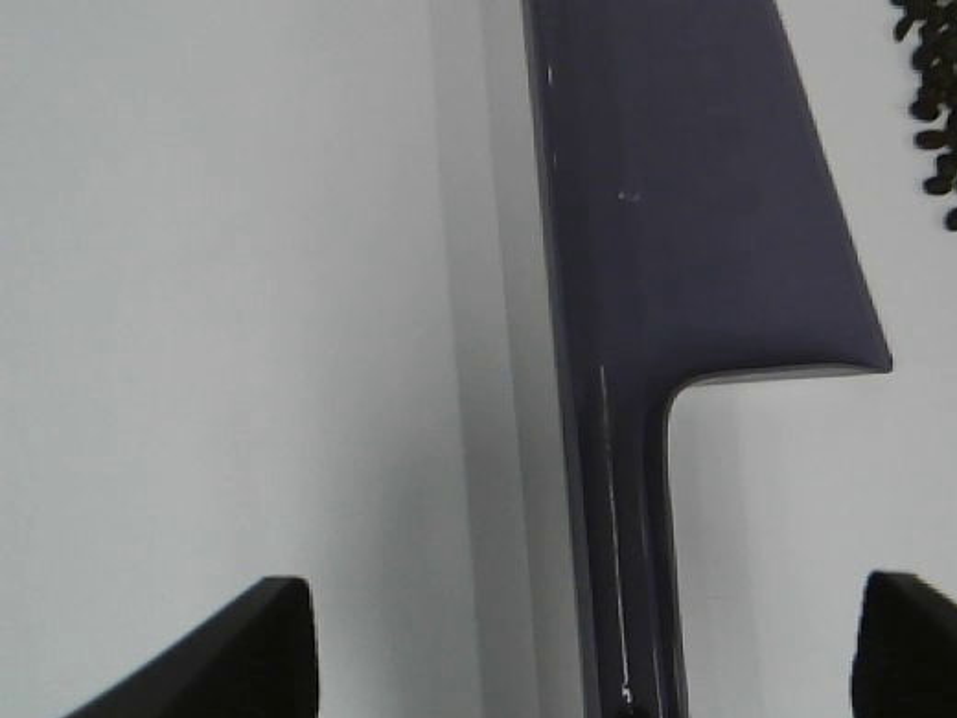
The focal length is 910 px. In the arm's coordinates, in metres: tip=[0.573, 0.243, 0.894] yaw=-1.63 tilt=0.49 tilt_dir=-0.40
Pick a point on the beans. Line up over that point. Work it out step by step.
Beans: at (952, 94)
Going straight down, the gripper lands at: (480, 553)
Offset right in the picture ~ 0.169 m
Offset up in the picture ~ 0.166 m
Picture right, in the arm's axes = (cos(yaw), sin(yaw)) = (cos(-1.63), sin(-1.63)) = (-0.059, -0.998)
Picture up, in the arm's axes = (-sin(yaw), cos(yaw)) = (0.998, -0.059)
Move = offset right * picture right + offset up * picture up = 0.169 * (-0.059, -0.998) + 0.166 * (0.998, -0.059) = (0.156, -0.178) m
New position = tip + move = (0.573, 0.243) + (0.156, -0.178) = (0.729, 0.065) m
Length of the move = sqrt(0.156**2 + (-0.178)**2) = 0.237 m
Lined up before the move (within 0.02 m)? 0.237 >= 0.02, so no
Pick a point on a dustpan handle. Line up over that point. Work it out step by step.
Dustpan handle: at (635, 610)
Going straight down, the gripper lands at: (480, 553)
Offset right in the picture ~ 0.048 m
Offset up in the picture ~ -0.017 m
Picture right, in the arm's axes = (cos(yaw), sin(yaw)) = (cos(-1.63), sin(-1.63)) = (-0.059, -0.998)
Picture up, in the arm's axes = (-sin(yaw), cos(yaw)) = (0.998, -0.059)
Move = offset right * picture right + offset up * picture up = 0.048 * (-0.059, -0.998) + (-0.017) * (0.998, -0.059) = (-0.020, -0.047) m
New position = tip + move = (0.573, 0.243) + (-0.020, -0.047) = (0.553, 0.196) m
Length of the move = sqrt((-0.020)**2 + (-0.047)**2) = 0.051 m
Lined up before the move (within 0.02 m)? 0.051 >= 0.02, so no
